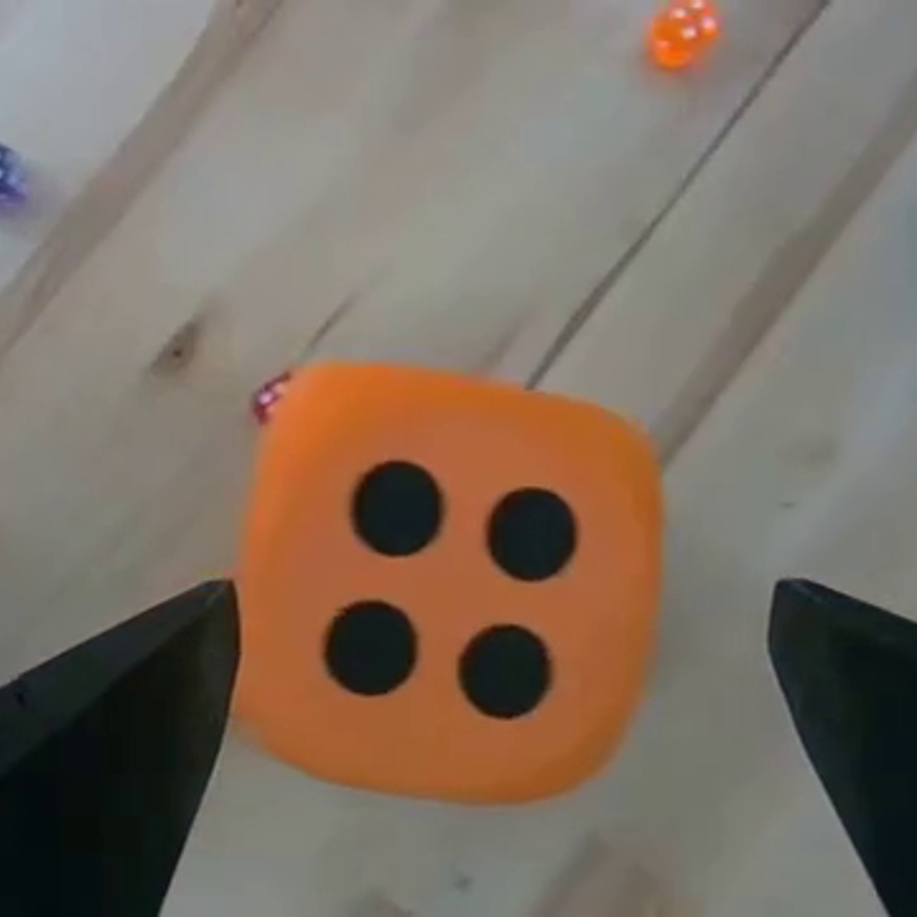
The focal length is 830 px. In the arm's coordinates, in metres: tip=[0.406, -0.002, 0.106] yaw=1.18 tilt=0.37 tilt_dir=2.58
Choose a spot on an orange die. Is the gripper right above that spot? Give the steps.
Orange die: at (449, 584)
Spot straight below the gripper: (477, 574)
Offset right in the image: about -0.005 m
Offset up in the image: about -0.002 m
Image right, in the arm's axes = (cos(yaw), sin(yaw)) = (cos(1.18), sin(1.18)) = (0.381, 0.925)
Image up, in the arm's axes = (-sin(yaw), cos(yaw)) = (-0.925, 0.381)
Move = offset right * image right + offset up * image up = -0.005 * (0.381, 0.925) + (-0.002) * (-0.925, 0.381) = (0.000, -0.005) m
Goal = tip + move = (0.406, -0.002) + (0.000, -0.005) = (0.406, -0.007) m
Distance to move = sqrt(0.000^2 + (-0.005)^2) = 0.005 m
Lined up (within 0.02 m)? 0.005 < 0.02, so yes
